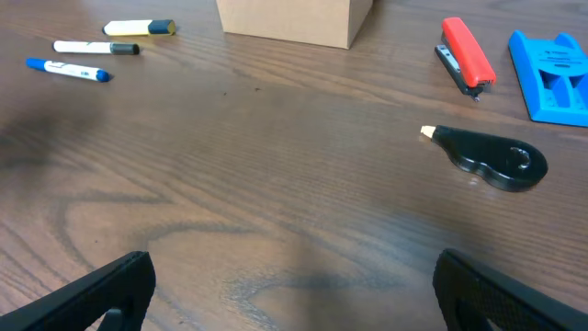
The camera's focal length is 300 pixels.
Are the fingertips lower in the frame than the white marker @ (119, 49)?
yes
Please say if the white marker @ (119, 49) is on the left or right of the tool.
left
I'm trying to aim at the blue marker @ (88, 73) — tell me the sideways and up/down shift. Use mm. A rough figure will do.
260 millimeters left / 21 millimeters up
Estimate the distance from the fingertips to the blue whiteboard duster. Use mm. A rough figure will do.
355 millimeters
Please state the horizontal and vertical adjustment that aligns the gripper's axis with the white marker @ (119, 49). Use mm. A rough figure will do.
243 millimeters left / 46 millimeters up
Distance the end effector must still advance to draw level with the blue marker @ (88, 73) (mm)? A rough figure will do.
317 millimeters
